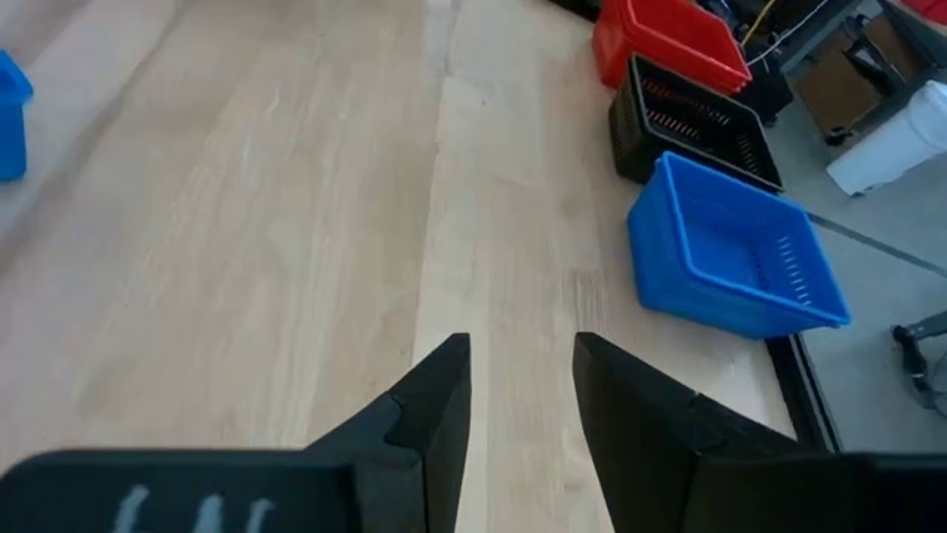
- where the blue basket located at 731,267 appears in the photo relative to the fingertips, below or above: above
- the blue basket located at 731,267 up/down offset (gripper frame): down 88 millimeters
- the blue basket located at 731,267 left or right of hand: right
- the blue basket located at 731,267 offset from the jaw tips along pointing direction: 293 millimeters
